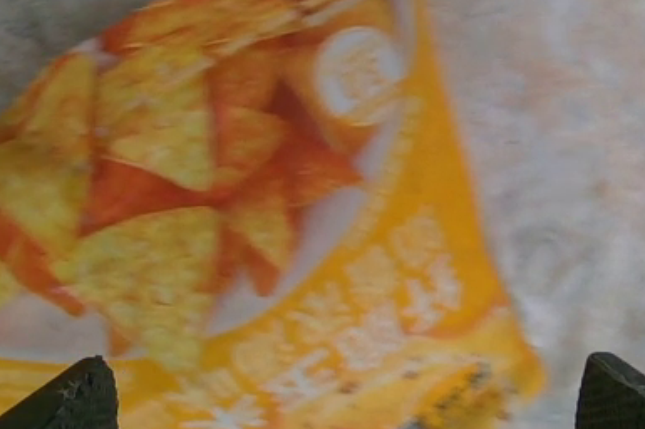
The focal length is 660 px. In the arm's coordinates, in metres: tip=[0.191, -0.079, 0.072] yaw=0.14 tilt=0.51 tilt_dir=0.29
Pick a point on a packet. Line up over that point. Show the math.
Packet: pixel (220, 201)
Going straight down, the gripper lands at: (231, 248)
Offset right in the image ≈ -0.001 m
Offset up in the image ≈ 0.009 m
Image right, in the arm's axes = (cos(yaw), sin(yaw)) = (cos(0.14), sin(0.14)) = (0.990, 0.140)
Image up, in the arm's axes = (-sin(yaw), cos(yaw)) = (-0.140, 0.990)
Move = offset right · image right + offset up · image up = -0.001 · (0.990, 0.140) + 0.009 · (-0.140, 0.990) = (-0.002, 0.009) m
Target = tip + move = (0.191, -0.079) + (-0.002, 0.009) = (0.189, -0.070) m
Distance to move = √((-0.002)² + 0.009²) = 0.009 m
Lined up already (within 0.02 m)? 0.009 < 0.02, so yes
